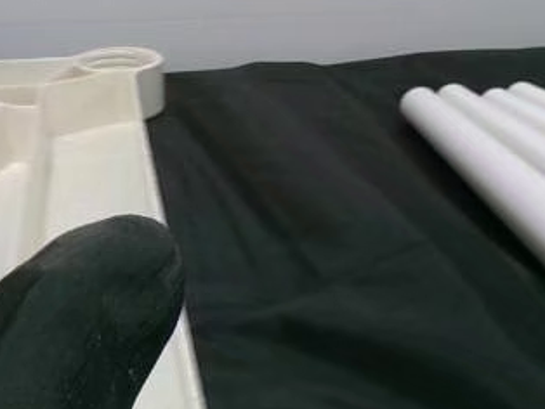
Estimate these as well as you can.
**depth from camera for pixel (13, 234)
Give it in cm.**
~31.5 centimeters

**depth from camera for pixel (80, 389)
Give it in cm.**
~7.0 centimeters

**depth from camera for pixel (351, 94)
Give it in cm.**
~50.7 centimeters

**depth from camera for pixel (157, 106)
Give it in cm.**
~46.8 centimeters

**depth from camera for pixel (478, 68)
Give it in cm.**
~56.1 centimeters

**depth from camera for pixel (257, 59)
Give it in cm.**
~59.5 centimeters

